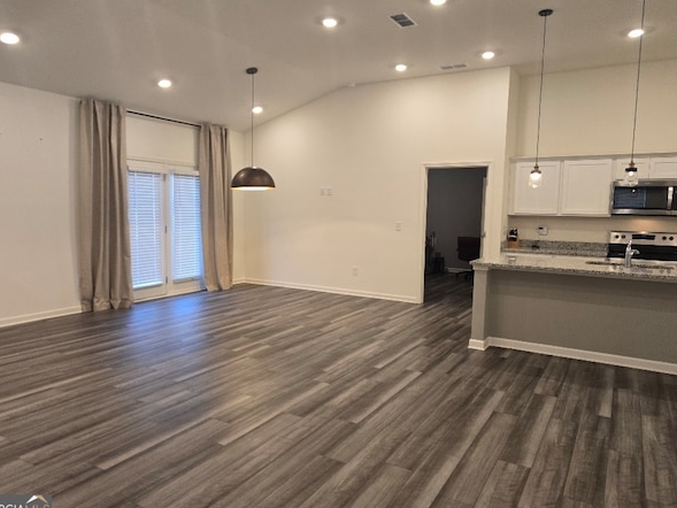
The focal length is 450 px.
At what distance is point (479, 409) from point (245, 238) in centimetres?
627

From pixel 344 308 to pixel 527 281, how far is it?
106 inches

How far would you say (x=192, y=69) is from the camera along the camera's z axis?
575 cm

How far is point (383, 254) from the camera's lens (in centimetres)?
725

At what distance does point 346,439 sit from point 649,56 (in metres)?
6.00

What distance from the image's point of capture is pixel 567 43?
5.20 meters

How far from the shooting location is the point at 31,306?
568 cm

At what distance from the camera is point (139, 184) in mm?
6846

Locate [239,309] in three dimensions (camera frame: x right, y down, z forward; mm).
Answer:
(-1410, 793, 6486)

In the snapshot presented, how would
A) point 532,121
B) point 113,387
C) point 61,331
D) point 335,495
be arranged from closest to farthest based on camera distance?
point 335,495 → point 113,387 → point 61,331 → point 532,121

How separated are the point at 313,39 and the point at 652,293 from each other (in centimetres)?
437

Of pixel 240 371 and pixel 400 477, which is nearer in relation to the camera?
pixel 400 477

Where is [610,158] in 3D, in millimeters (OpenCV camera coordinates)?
(3550, -1252, 5897)

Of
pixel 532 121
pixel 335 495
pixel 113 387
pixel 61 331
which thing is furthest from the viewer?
pixel 532 121

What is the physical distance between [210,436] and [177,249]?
5164 mm

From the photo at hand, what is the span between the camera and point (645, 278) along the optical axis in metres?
3.95

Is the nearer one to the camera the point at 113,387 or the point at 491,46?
the point at 113,387

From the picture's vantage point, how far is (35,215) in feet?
18.4

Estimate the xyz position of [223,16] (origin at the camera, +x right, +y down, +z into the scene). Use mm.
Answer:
(-1161, -2397, 4538)

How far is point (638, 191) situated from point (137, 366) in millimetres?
6114

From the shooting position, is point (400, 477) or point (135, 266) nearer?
point (400, 477)

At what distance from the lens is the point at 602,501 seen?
231 cm

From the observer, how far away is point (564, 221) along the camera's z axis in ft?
21.3
